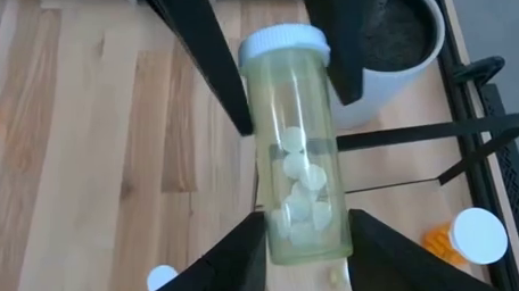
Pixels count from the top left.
[request] If the cap at (478, 238) and the pale yellow bottle at (283, 50) traded places in a tray, with the pale yellow bottle at (283, 50) moving to where the cap at (478, 238) is, which way in the image would the pale yellow bottle at (283, 50) move, right or left?
[reply] right
[request] If a horizontal line sweeps down the photo from its top edge, which would it touch first, the pale yellow bottle at (283, 50) or the cap at (478, 238)?
[reply] the pale yellow bottle
[request] If a vertical line swept across the image from right to left, which would it hit last: the cap at (478, 238) or the pale yellow bottle at (283, 50)?
[reply] the pale yellow bottle
[request] Suppose someone insists the pale yellow bottle at (283, 50) is not farther from the camera than the cap at (478, 238). Are they right or wrong?
[reply] right
